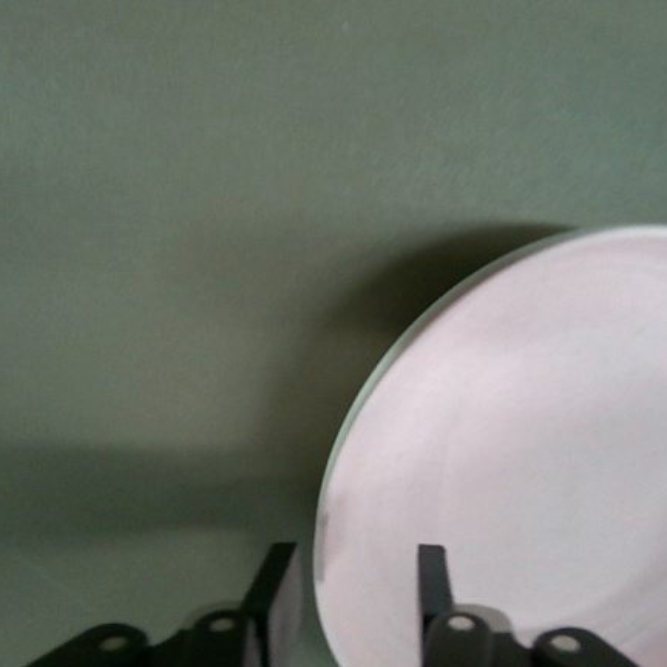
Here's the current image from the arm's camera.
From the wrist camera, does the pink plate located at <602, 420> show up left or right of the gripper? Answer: right
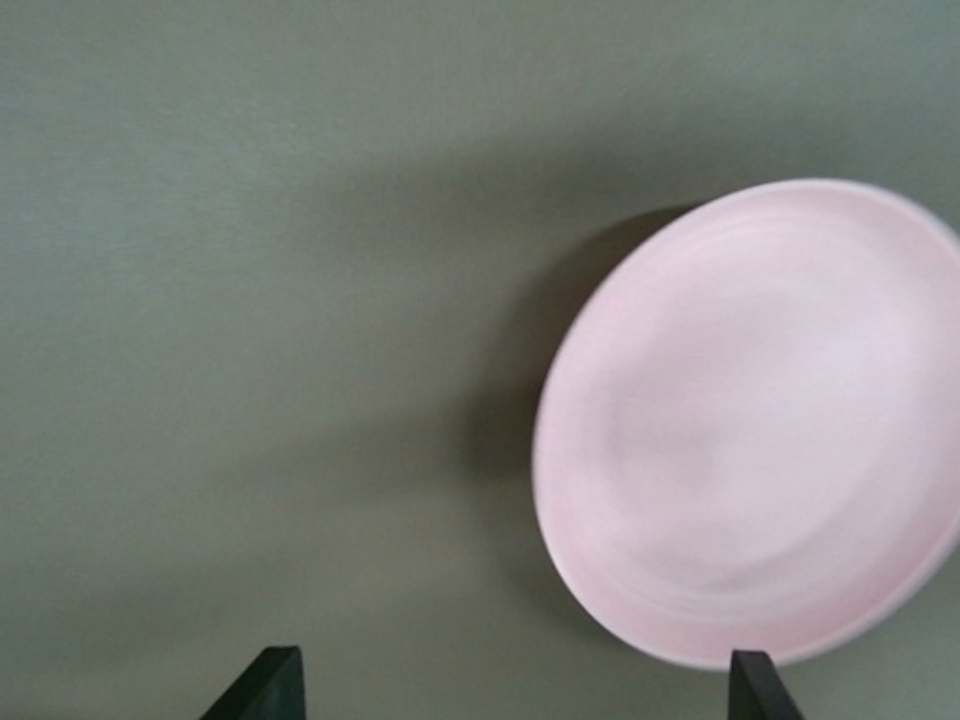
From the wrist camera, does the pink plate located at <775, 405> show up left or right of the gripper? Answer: right
